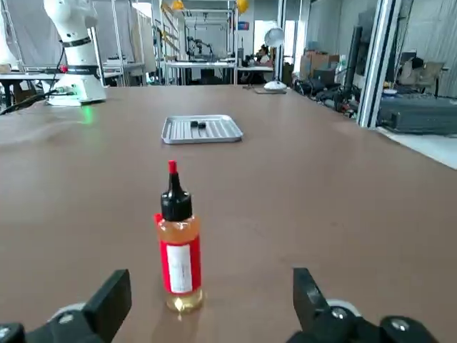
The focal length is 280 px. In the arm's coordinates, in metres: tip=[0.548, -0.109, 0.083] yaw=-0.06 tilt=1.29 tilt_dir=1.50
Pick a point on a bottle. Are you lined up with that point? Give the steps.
Bottle: pixel (178, 250)
Spot straight below the gripper: below the picture
Error right in the picture: about -0.029 m
Error up in the picture: about 0.043 m
Picture right, in the arm's axes = (cos(yaw), sin(yaw)) = (cos(-0.06), sin(-0.06)) = (0.998, -0.060)
Picture up, in the arm's axes = (-sin(yaw), cos(yaw)) = (0.060, 0.998)
Move = error right * picture right + error up * picture up = -0.029 * (0.998, -0.060) + 0.043 * (0.060, 0.998) = (-0.026, 0.045) m
New position = tip + move = (0.548, -0.109) + (-0.026, 0.045) = (0.522, -0.064) m
Distance to move = sqrt((-0.026)^2 + 0.045^2) = 0.052 m
Lined up (within 0.02 m)? 0.052 >= 0.02, so no
